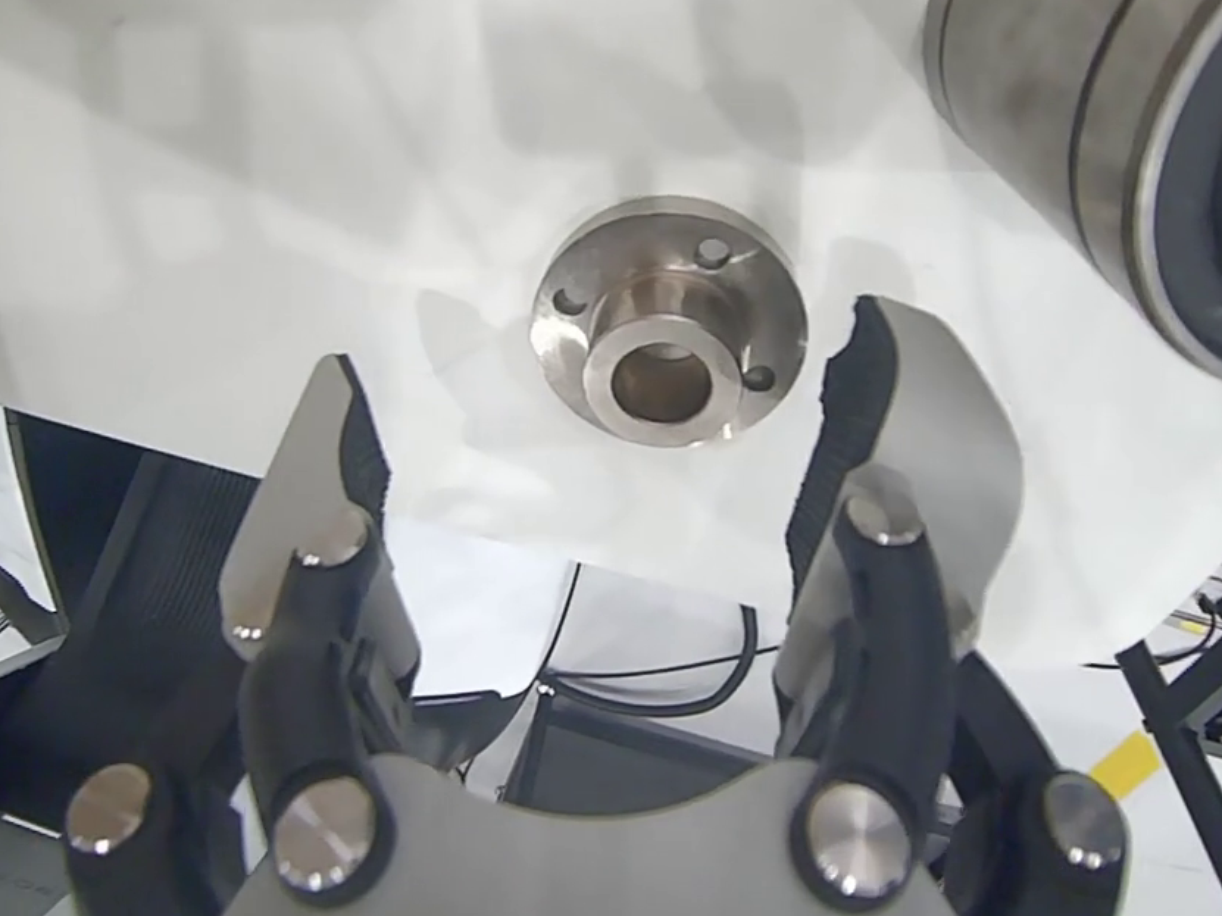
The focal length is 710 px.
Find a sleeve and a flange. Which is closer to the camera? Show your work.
Sleeve: pixel (1175, 47), depth ~ 5.0 cm
Flange: pixel (665, 325), depth ~ 12.4 cm
Depths: 5.0 < 12.4
Answer: sleeve
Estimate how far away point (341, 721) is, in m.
0.068
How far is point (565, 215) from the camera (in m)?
0.138
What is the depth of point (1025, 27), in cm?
7.5
